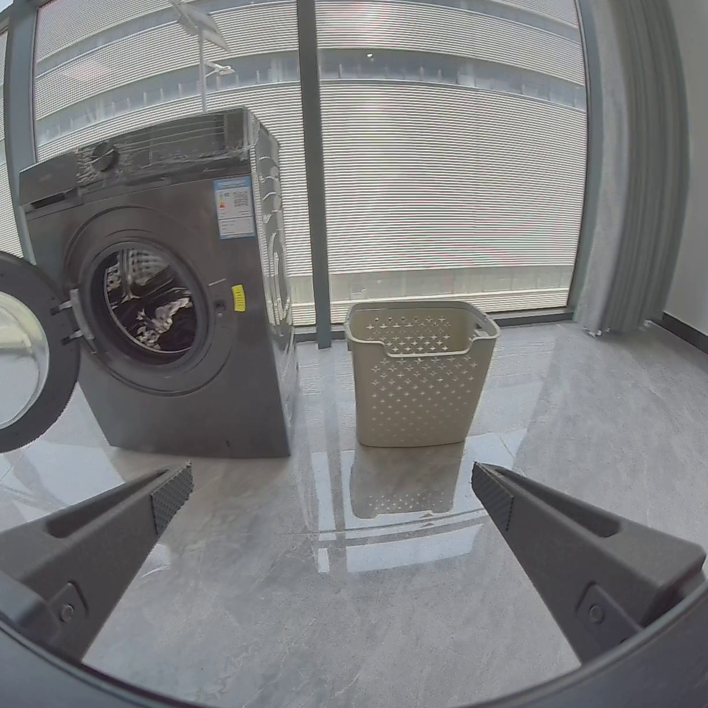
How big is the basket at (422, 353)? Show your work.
Physical size: about 41.8 cm
Edges: (421, 300), (426, 445)
Size in pixels = sqrt((426 - 421)^2 + (445 - 300)^2) = 145 px
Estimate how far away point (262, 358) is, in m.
0.64
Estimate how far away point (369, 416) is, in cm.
75.4
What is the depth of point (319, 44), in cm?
94.0
